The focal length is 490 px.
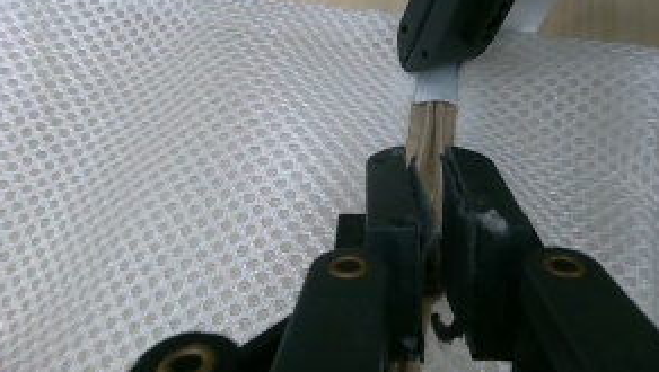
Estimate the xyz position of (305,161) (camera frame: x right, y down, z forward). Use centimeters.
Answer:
(-0.6, -0.7, 14.1)

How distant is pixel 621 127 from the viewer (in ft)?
0.409

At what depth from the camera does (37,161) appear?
0.148 metres

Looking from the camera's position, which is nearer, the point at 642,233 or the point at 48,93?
the point at 642,233

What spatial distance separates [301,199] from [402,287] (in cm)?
6.8

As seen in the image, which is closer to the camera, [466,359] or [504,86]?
[466,359]

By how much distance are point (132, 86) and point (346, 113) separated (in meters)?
0.066

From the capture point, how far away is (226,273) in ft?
0.434

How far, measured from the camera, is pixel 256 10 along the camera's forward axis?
16.1 centimetres

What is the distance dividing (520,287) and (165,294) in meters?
0.098

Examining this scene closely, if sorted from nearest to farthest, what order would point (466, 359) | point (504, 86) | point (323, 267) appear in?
point (323, 267) → point (466, 359) → point (504, 86)

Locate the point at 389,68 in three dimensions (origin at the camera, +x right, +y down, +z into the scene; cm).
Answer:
(1.9, -3.6, 14.9)

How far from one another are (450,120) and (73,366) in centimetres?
11.7

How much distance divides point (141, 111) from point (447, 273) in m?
0.109

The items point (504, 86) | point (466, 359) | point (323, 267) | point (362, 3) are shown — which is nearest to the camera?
point (323, 267)

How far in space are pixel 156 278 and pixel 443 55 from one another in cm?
9.9

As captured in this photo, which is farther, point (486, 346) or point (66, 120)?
point (66, 120)

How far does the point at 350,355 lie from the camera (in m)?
0.054

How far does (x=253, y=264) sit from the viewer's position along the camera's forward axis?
0.133 meters

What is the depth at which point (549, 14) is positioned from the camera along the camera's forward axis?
0.520 ft

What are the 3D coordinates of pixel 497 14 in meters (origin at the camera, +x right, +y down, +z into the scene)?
(0.044, -0.045, 0.123)

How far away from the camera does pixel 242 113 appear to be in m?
0.148

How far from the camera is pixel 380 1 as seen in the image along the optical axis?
168 mm
